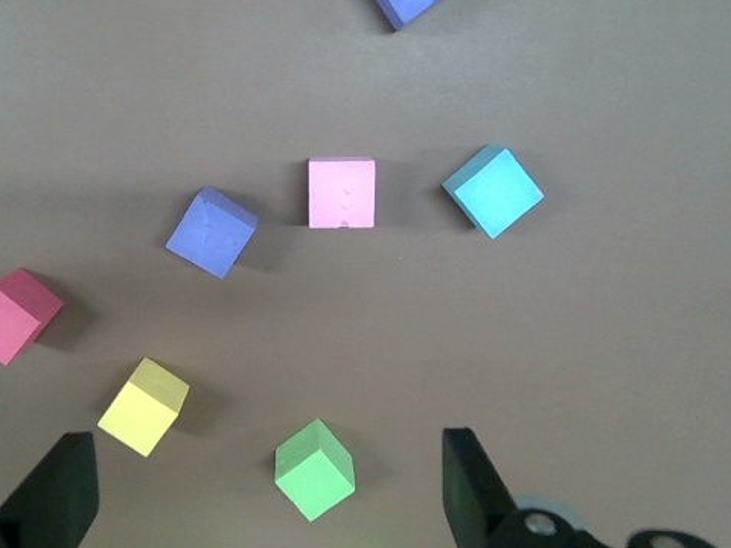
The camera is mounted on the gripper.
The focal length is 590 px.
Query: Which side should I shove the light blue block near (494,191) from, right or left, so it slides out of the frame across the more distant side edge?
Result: right
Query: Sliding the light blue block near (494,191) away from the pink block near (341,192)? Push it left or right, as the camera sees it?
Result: right
